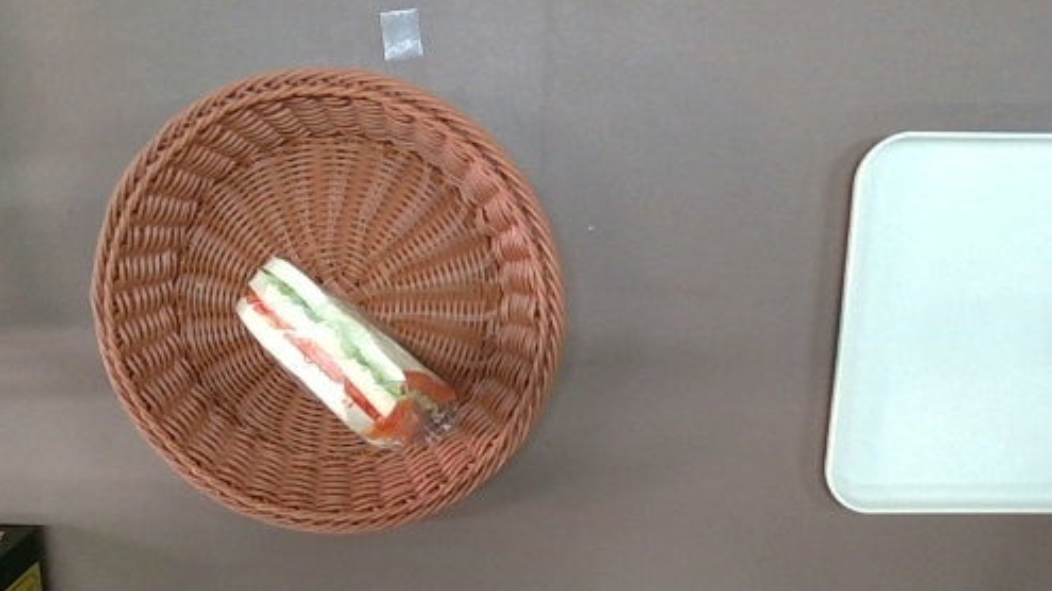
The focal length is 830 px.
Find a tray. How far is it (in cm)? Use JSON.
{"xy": [985, 326], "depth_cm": 56.3}
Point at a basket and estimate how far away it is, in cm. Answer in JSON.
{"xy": [198, 220], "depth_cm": 54.5}
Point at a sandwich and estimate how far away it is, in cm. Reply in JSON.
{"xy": [341, 353], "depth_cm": 47.5}
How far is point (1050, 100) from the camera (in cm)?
53.6
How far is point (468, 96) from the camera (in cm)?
54.0
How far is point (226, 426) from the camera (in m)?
0.569
